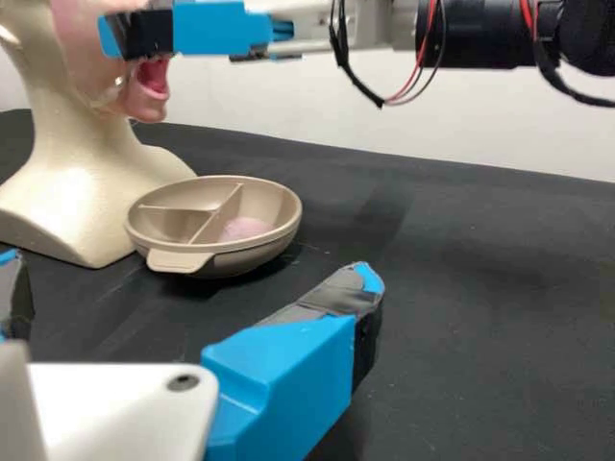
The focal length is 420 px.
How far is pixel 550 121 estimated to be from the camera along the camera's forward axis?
0.590 metres

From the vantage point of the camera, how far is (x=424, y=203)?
54.0 cm

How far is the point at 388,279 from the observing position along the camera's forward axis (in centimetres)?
40.2

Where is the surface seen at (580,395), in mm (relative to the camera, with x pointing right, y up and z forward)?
(186, -112, 288)

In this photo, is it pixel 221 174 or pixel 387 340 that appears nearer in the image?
pixel 387 340

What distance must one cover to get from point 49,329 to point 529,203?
0.539 meters

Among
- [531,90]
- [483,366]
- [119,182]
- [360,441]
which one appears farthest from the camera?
[531,90]

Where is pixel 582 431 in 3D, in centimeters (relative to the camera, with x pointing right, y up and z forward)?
(17.2, -12.6, 26.5)

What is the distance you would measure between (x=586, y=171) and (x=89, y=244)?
0.641 metres

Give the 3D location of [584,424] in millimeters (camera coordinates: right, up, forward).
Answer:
(176, -123, 269)

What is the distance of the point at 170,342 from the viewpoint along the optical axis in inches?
13.06

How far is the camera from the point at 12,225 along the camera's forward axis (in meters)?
0.431

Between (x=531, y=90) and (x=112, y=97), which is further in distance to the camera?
(x=531, y=90)

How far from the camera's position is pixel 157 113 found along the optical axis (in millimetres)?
417

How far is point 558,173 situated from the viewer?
2.011 ft

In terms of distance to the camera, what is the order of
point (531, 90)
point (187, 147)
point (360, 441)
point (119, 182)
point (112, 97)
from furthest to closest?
point (187, 147)
point (531, 90)
point (119, 182)
point (112, 97)
point (360, 441)

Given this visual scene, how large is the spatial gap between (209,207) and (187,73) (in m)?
0.422

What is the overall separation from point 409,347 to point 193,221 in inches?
10.24

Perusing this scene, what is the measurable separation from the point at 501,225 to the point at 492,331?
0.187 m

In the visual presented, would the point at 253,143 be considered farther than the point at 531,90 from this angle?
Yes

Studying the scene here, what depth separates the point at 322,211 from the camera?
1.721 feet

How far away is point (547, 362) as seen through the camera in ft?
1.026

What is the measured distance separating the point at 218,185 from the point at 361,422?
331 millimetres
